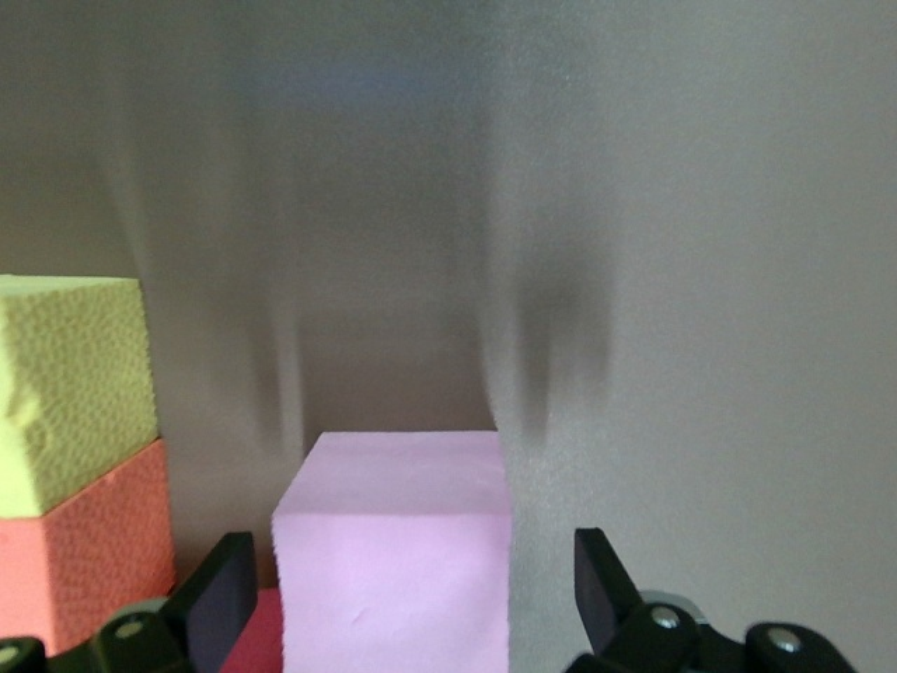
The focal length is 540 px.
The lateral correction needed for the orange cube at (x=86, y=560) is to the left.
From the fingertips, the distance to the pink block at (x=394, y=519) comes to 0.035 m.
